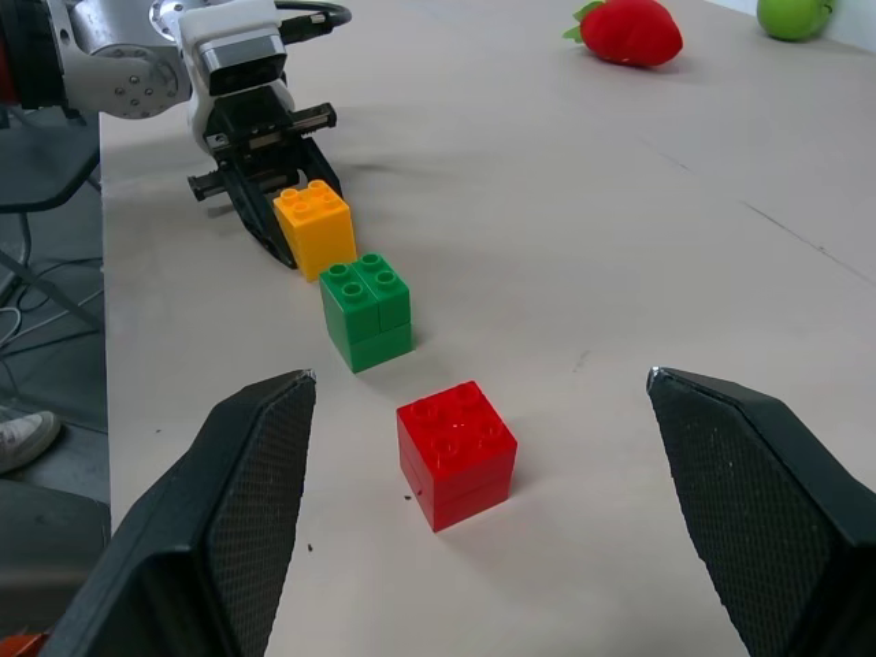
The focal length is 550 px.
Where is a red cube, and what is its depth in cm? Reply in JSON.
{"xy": [457, 452], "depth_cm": 16.6}
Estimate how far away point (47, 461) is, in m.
1.103
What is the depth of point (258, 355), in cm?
24.7
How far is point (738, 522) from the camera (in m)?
0.074
